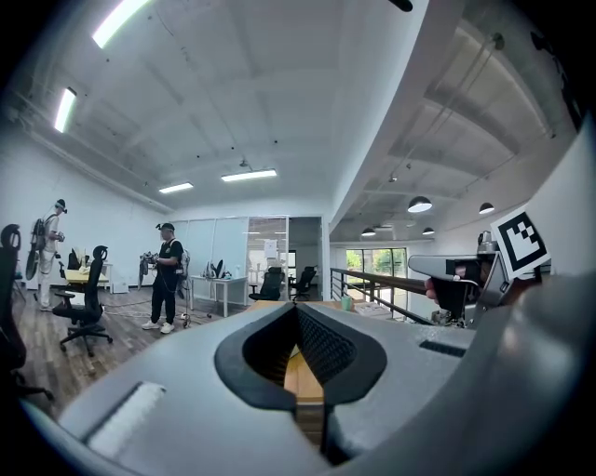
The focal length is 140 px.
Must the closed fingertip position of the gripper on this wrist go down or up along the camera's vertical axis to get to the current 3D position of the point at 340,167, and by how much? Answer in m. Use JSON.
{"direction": "up", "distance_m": 1.302}

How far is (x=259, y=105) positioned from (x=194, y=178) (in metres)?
3.201

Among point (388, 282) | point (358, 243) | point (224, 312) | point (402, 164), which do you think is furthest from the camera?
point (358, 243)

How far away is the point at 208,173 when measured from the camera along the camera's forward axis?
3.566 m

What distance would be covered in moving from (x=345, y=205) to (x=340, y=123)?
156.7 centimetres

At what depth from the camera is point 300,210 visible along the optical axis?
371.5cm

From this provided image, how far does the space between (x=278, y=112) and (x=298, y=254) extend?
5.445 m

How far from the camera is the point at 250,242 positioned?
11.916ft

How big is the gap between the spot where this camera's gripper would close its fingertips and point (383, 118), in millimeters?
1308

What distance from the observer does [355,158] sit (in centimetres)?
154.5

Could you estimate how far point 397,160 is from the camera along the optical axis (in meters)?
2.812

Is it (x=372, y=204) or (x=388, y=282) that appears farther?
(x=372, y=204)

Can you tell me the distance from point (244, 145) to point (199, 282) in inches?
151.06

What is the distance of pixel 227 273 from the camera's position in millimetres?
2833

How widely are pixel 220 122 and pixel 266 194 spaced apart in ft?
7.122

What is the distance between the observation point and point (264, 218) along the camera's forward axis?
12.326ft

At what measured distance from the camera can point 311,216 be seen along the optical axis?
11.992ft

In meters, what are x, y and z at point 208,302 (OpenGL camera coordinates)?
(-2.253, -1.782, -3.087)

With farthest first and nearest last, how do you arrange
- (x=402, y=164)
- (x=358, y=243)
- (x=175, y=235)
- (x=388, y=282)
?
(x=358, y=243), (x=175, y=235), (x=402, y=164), (x=388, y=282)

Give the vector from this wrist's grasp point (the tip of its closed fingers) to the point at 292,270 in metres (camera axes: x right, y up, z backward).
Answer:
(-0.112, -1.612, -6.246)

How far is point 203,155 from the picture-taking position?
2939 mm

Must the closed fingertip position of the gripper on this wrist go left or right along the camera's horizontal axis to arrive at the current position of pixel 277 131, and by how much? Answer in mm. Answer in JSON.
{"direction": "left", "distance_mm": 362}

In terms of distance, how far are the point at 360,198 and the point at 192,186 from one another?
516.2 cm

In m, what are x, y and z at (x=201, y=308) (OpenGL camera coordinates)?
(-2.119, -1.687, -2.621)

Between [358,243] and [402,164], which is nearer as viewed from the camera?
[402,164]

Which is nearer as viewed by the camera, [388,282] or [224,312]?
[388,282]

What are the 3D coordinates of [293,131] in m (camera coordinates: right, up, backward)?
(-0.026, 2.138, -2.532)
